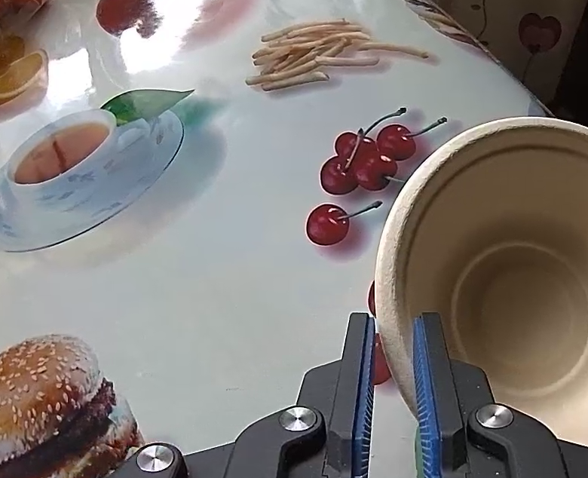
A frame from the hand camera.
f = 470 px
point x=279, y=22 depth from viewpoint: 0.237m
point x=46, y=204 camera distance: 0.189m
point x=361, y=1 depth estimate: 0.244m
